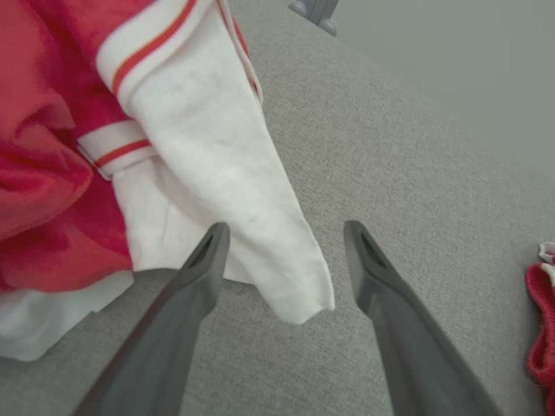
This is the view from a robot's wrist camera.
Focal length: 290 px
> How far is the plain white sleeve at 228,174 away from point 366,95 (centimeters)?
21 cm
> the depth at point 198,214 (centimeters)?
12 cm
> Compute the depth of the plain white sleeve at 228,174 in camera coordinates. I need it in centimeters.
10 cm
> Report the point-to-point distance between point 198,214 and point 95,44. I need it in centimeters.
7 cm
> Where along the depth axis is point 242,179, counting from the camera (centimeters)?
10 cm
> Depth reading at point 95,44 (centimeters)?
9 cm
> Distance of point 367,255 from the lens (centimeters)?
9 cm
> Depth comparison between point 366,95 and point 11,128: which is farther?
Point 366,95
